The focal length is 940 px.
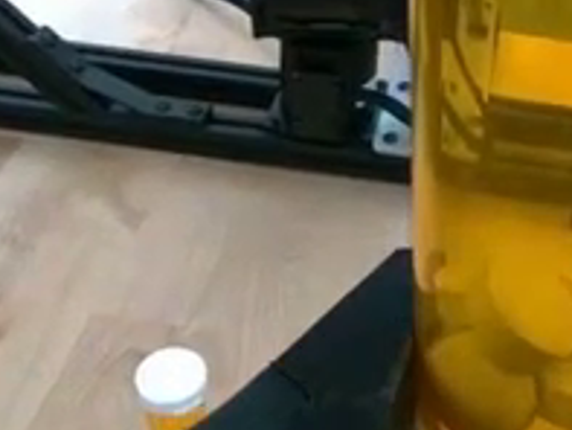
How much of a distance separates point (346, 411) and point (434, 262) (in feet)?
0.062

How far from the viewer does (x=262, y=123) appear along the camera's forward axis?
55.8cm

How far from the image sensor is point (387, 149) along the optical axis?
1.756 ft

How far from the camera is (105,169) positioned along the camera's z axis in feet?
1.838

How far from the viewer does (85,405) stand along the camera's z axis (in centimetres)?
43.7

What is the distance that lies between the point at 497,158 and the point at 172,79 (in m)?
0.533

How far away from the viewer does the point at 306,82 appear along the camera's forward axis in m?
0.521

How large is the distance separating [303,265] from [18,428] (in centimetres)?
15.3

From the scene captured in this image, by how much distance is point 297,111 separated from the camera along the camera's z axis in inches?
21.03

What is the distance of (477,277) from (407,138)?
0.466 m

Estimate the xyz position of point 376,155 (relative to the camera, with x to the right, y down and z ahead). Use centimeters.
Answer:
(5.3, -3.5, 53.7)

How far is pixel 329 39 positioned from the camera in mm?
504

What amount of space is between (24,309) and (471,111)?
433 mm

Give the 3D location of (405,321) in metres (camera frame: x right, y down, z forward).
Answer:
(0.011, 0.009, 0.085)

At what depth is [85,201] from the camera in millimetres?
539

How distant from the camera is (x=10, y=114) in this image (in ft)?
1.913

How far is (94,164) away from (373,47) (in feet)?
0.580

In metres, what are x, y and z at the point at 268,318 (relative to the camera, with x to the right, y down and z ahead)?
(-0.007, 0.049, 0.472)
